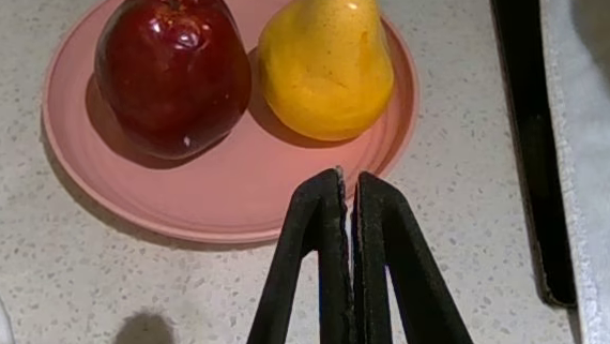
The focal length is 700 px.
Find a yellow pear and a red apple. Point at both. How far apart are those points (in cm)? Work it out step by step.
Yellow pear: pixel (325, 58), depth ≈ 33.1 cm
Red apple: pixel (170, 63), depth ≈ 31.4 cm
Offset across the image ≈ 7.1 cm
Depth offset = 33.1 - 31.4 = 1.7 cm
Distance = √(offset across the image² + depth offset²) = √(7.1² + 1.7²) = 7.3 cm
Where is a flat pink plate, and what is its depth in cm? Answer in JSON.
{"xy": [228, 187], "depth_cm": 36.2}
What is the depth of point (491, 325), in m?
0.33
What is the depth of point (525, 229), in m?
0.35
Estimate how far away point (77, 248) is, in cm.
34.7
